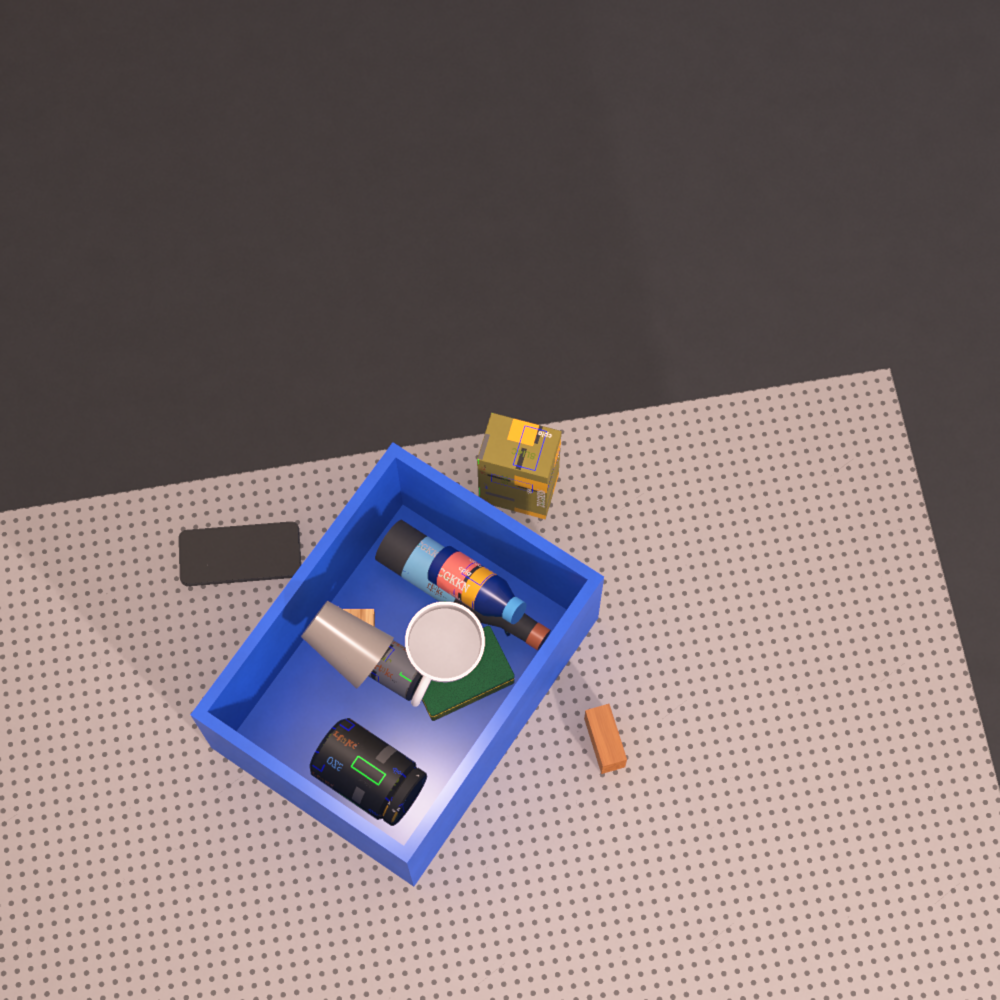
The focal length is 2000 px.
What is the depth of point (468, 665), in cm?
236.5
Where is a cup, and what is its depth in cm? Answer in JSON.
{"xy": [346, 642], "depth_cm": 227.3}
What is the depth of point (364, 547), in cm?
247.6
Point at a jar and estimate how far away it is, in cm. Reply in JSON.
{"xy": [367, 771], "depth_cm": 232.7}
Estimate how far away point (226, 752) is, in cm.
236.4
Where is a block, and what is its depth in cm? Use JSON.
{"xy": [605, 738], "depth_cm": 237.9}
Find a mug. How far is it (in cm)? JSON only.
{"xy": [443, 644], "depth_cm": 236.6}
